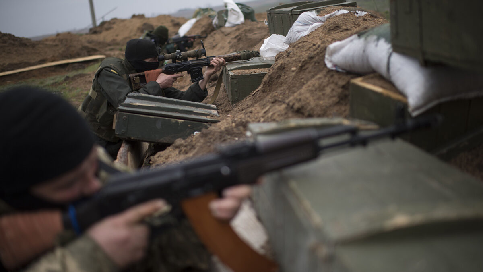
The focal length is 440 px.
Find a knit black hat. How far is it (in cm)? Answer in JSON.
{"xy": [141, 54], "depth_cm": 327.6}
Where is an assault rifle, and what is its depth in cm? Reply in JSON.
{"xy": [186, 65], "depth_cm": 348.3}
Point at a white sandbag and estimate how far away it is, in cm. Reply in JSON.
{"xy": [311, 23], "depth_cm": 298.5}
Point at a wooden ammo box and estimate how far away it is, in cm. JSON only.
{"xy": [161, 118], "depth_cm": 269.0}
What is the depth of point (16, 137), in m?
1.318
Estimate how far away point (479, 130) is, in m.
1.839
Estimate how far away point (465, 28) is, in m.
1.446
